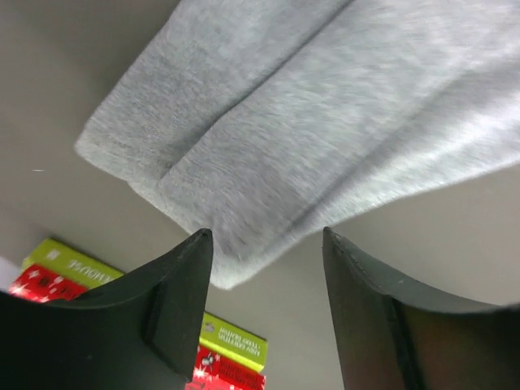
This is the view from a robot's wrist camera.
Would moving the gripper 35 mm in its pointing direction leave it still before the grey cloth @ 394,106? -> yes
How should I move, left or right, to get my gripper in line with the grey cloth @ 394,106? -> right
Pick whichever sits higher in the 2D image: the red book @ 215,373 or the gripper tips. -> the gripper tips
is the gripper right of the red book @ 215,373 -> yes
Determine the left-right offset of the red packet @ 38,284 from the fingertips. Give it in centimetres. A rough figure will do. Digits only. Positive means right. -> -15
